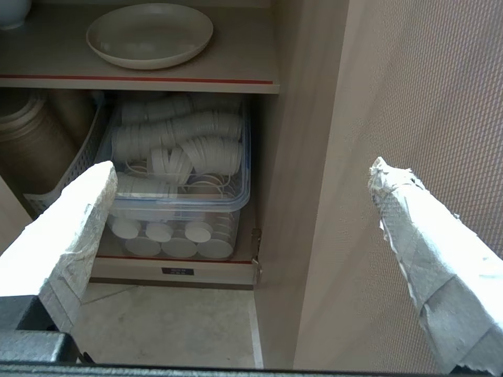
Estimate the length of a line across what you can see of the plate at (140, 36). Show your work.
True span: about 20.4 cm
Edge pixels: (86, 38), (211, 34)
Span in pixels = sqrt((211 - 86)^2 + (38 - 34)^2) = 125 px
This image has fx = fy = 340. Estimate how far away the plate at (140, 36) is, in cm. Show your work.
Depth = focal length * true span / span in pixels = 340 * 20.4 / 125 = 55.5 cm
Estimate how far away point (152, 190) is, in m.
0.64
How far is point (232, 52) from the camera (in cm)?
55.1
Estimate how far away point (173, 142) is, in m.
0.72
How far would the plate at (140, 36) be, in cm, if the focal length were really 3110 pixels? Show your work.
Depth = focal length * true span / span in pixels = 3110 * 20.4 / 125 = 507.6 cm
